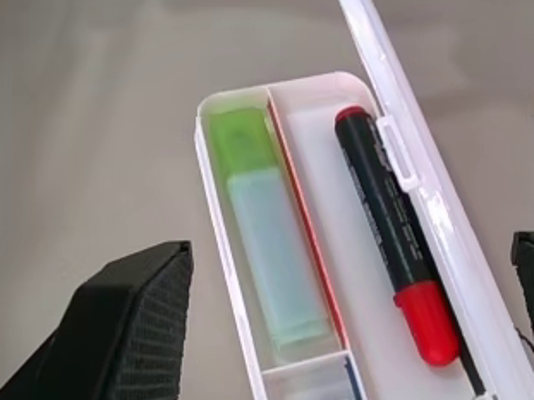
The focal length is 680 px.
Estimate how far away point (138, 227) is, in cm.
31.8
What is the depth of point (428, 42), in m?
0.384
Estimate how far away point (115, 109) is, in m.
0.352
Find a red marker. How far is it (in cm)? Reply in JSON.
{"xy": [419, 294], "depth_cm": 28.6}
